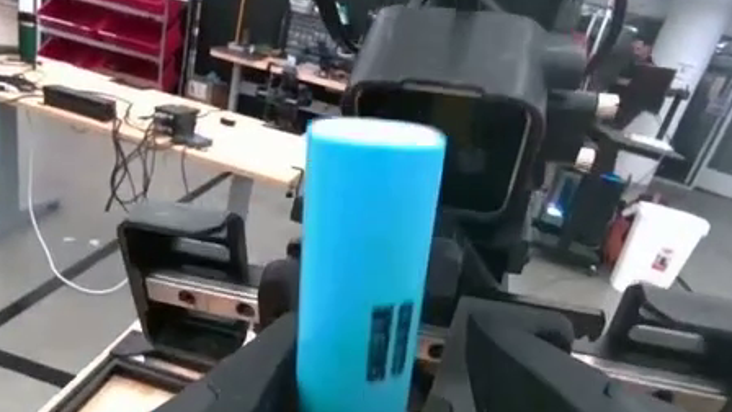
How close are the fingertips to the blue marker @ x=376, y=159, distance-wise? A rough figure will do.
~5cm
